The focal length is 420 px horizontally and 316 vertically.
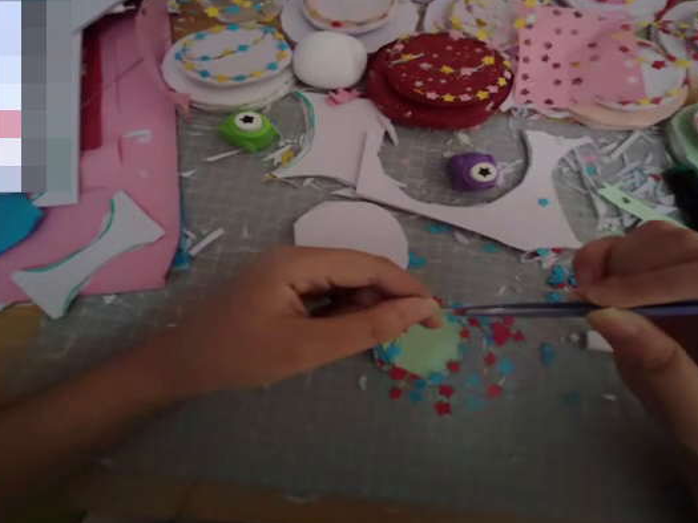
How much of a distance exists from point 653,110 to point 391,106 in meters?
0.178

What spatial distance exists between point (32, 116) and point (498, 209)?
278 mm

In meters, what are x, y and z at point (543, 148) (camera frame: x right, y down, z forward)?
(0.129, -0.096, 0.259)

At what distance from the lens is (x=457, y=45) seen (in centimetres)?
23.7

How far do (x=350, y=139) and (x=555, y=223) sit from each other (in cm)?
14.8

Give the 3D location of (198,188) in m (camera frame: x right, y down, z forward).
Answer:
(-0.092, -0.059, 0.257)

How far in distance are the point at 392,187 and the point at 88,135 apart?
19.5cm

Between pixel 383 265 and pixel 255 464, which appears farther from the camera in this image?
pixel 255 464

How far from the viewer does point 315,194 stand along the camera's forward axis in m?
0.260

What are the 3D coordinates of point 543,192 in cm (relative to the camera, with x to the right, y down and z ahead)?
(12.5, -5.7, 26.0)

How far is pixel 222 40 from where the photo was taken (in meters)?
0.236

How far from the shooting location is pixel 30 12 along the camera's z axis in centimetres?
19.9

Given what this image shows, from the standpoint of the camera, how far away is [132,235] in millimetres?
249

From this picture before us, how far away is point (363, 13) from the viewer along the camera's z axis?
0.236m

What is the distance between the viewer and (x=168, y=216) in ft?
0.824

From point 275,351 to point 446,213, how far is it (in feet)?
0.471

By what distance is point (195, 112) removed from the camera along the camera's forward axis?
0.256m

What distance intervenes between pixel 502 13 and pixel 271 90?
0.177m

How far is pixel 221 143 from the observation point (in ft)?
0.843
